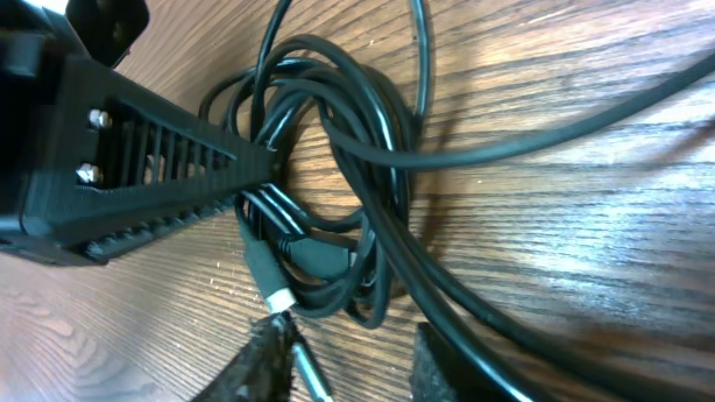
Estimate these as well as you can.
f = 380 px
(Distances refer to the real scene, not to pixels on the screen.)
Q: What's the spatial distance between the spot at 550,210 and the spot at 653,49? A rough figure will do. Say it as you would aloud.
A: Forty-six millimetres
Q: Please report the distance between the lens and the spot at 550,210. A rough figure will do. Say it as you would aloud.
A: One hundred four millimetres
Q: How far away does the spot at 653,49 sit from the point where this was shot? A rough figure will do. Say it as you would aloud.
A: Ninety-three millimetres
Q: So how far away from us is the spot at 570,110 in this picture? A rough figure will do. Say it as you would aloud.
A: One hundred four millimetres
